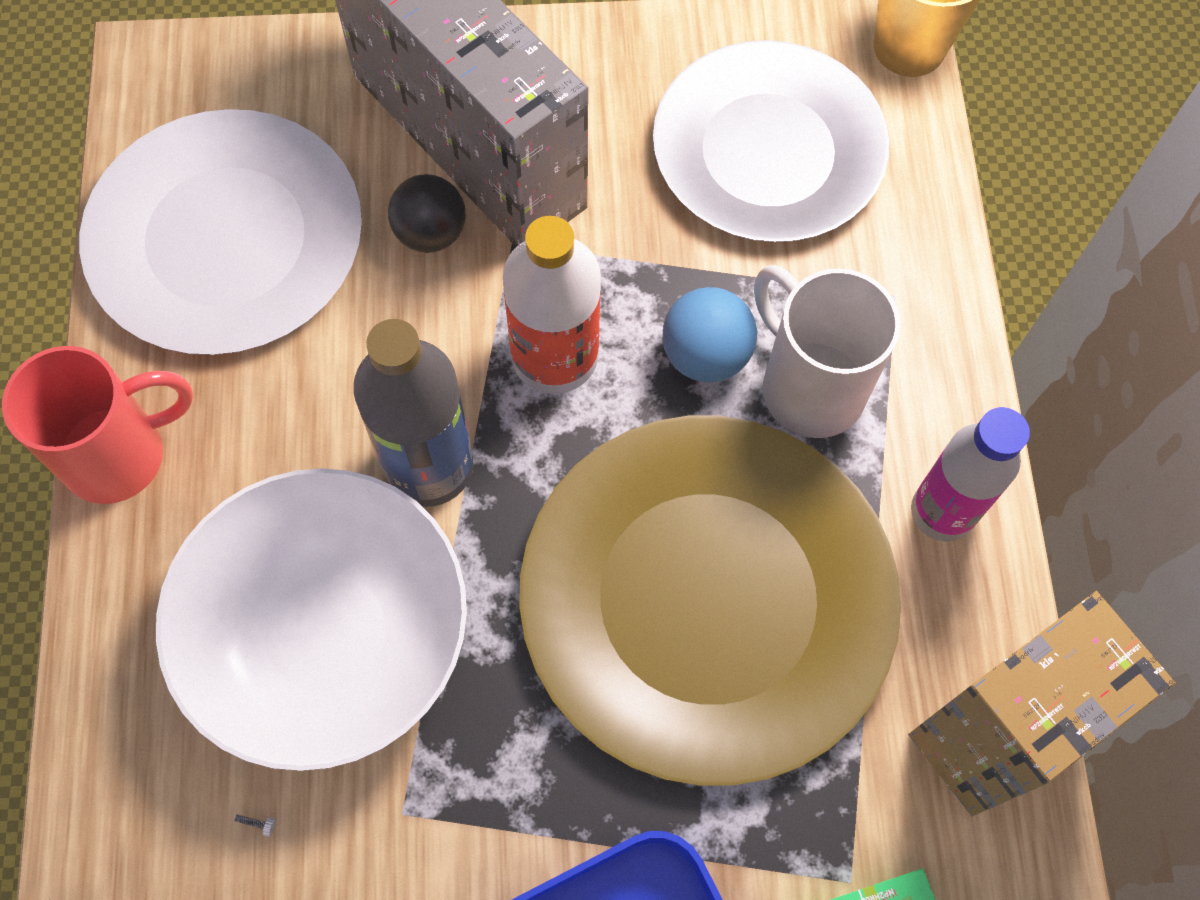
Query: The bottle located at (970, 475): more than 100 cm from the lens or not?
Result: no
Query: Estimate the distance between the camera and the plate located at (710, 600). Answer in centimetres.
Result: 93.6 cm
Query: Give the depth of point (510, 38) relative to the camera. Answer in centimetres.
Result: 92.0 cm
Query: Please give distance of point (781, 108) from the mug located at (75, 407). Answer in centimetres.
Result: 57.1 cm
